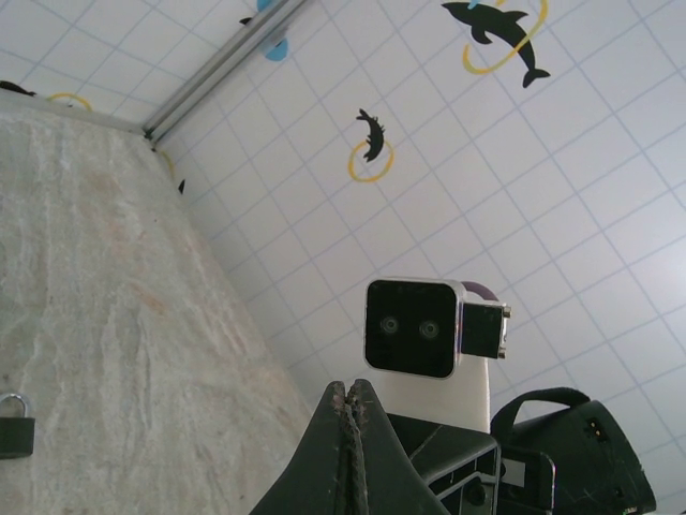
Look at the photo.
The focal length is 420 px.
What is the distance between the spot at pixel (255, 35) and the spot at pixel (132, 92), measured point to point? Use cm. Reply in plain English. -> The vector from the spot at pixel (255, 35) to the spot at pixel (132, 92) has a length of 22.5 cm.
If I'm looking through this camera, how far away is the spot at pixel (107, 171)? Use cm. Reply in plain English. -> The range from the camera to the spot at pixel (107, 171) is 59.5 cm.
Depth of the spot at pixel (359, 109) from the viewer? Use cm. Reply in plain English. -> The spot at pixel (359, 109) sits 69.0 cm from the camera.
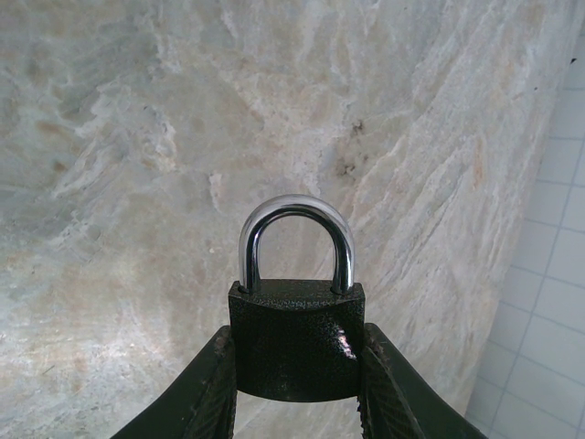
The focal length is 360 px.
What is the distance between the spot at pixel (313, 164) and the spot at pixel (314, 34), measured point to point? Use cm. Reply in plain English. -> The vector from the spot at pixel (313, 164) to the spot at pixel (314, 34) has a length of 8.4 cm.
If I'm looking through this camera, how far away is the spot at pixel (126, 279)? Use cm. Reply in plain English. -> The range from the camera to the spot at pixel (126, 279) is 19.4 cm.
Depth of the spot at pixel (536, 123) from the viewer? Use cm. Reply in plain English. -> The spot at pixel (536, 123) sits 47.1 cm from the camera.
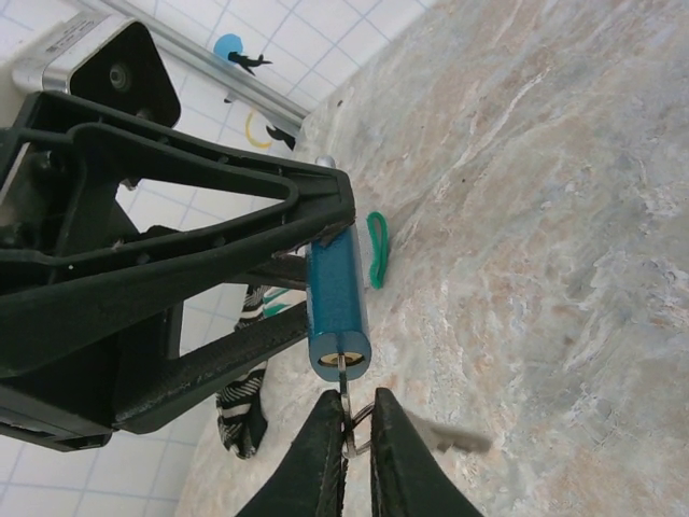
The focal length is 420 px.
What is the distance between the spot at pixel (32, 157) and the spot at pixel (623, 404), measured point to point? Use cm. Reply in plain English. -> The vector from the spot at pixel (32, 157) to the spot at pixel (623, 404) has a length of 22.1 cm.
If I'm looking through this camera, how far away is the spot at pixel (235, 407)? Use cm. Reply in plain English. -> The range from the camera to the spot at pixel (235, 407) is 47.1 cm.
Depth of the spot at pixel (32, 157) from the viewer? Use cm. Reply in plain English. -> The spot at pixel (32, 157) sits 9.0 cm from the camera.
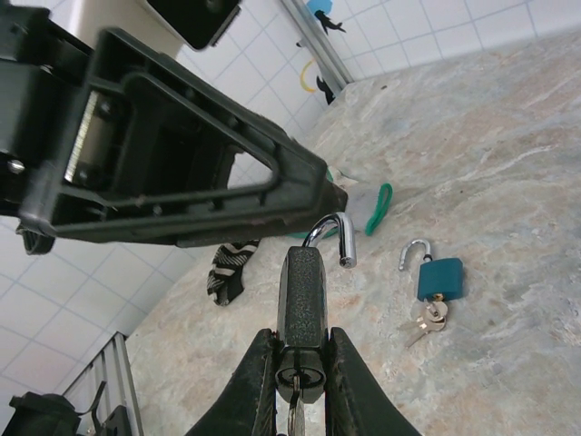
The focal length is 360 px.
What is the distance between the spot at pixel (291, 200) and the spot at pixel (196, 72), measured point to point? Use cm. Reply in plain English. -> The vector from the spot at pixel (291, 200) to the spot at pixel (196, 72) has a length of 67.8 cm.
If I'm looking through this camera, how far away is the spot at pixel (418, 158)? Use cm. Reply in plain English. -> The range from the camera to the spot at pixel (418, 158) is 45.7 cm.
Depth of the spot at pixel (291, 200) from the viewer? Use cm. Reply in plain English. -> The spot at pixel (291, 200) sits 10.3 cm from the camera.
